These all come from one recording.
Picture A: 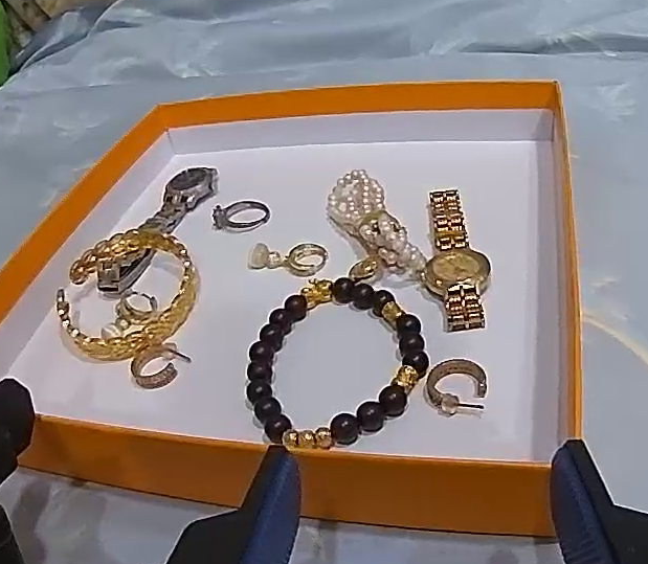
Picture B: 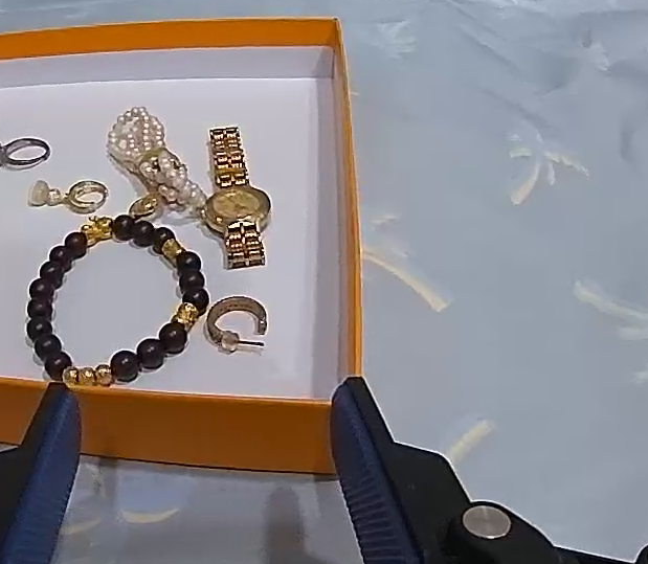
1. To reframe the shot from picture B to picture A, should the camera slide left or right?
left
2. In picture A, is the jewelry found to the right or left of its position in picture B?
right
